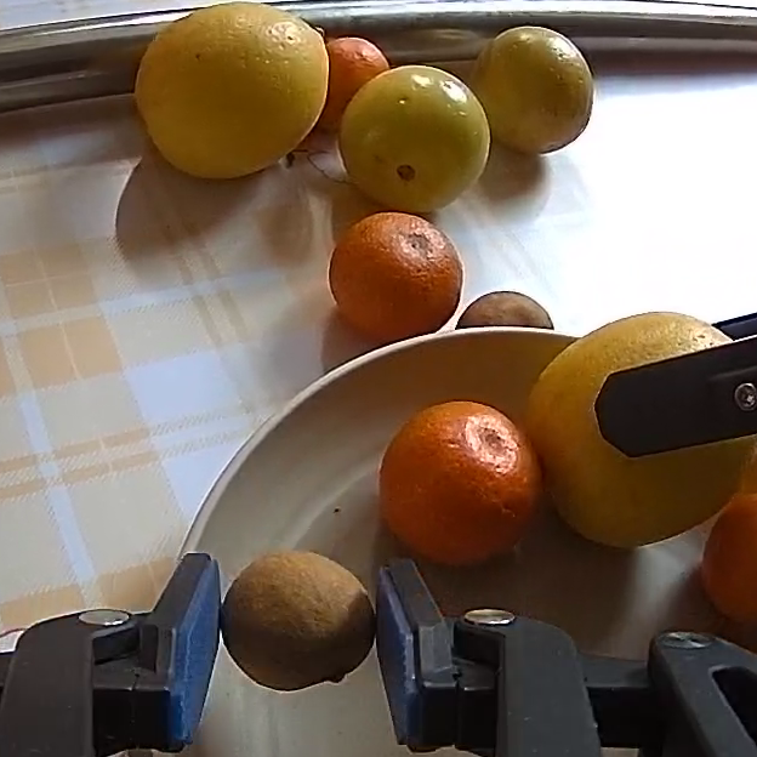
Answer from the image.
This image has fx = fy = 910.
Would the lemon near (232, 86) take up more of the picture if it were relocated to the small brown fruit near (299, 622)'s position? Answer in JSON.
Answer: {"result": "yes"}
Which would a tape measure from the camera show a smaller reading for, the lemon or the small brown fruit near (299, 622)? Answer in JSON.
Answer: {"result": "the small brown fruit"}
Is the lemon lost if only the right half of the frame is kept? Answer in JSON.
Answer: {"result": "yes"}
